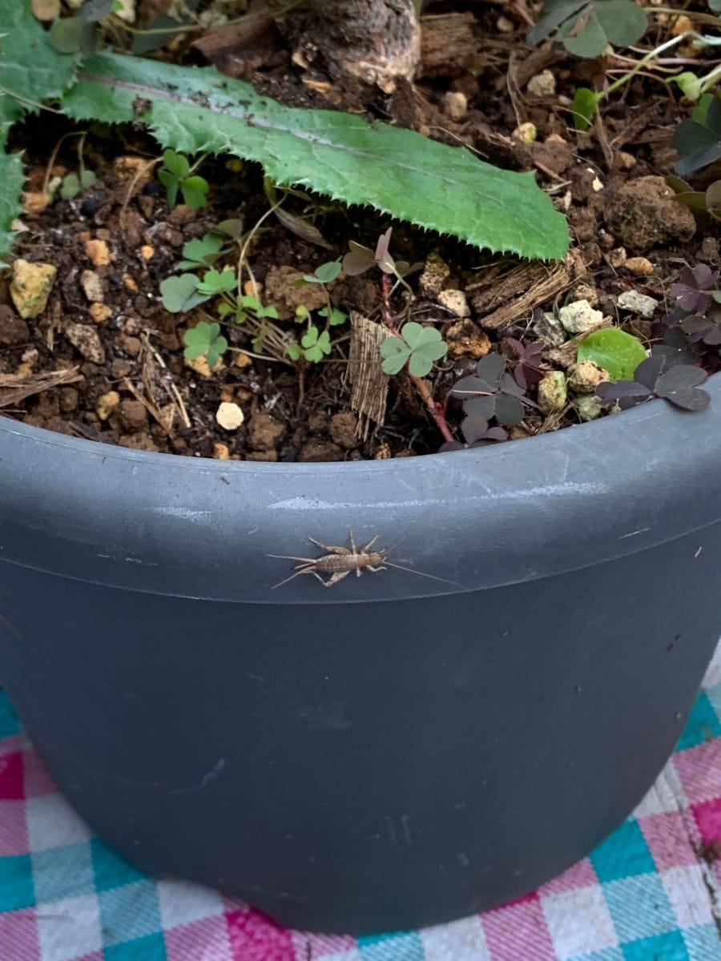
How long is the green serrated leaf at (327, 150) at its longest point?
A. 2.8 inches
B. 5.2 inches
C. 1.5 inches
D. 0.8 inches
B
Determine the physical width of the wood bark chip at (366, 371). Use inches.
0.4 inches
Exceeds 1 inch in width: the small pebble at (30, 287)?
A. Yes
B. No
B
